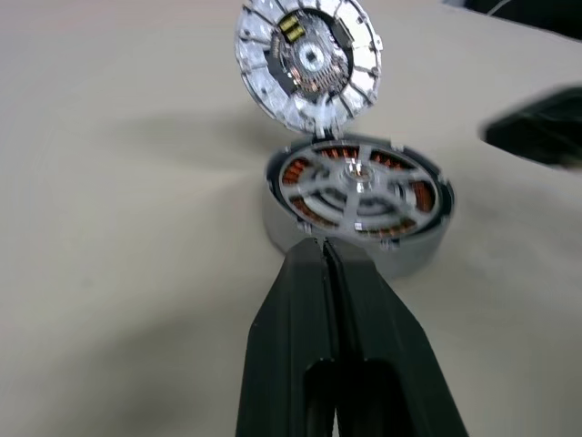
- Which one is more distant from the lens: the housing near (301, 229) or the point at (269, 33)?
- the point at (269, 33)
- Estimate the distance from the camera to the point at (270, 64). (in millimetres)
- about 199 millimeters
- camera to the point at (268, 221) distance pls
(in millimetres)
- about 179 millimeters
- I'd like the distance from the camera to the spoked rotor near (357, 185). (in millimetres)
- about 175 millimeters
